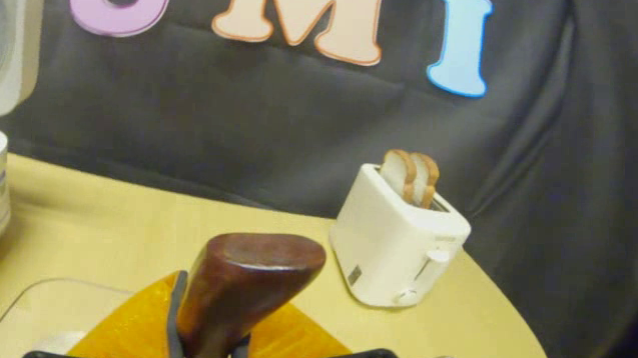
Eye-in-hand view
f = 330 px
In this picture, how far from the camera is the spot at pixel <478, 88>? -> 27.4 inches
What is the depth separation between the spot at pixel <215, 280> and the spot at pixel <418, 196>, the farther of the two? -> 15.6 inches
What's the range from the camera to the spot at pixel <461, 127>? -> 28.1 inches
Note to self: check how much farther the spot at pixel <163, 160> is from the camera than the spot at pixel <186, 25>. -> 4.3 inches
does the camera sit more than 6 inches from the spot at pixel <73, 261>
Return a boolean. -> True
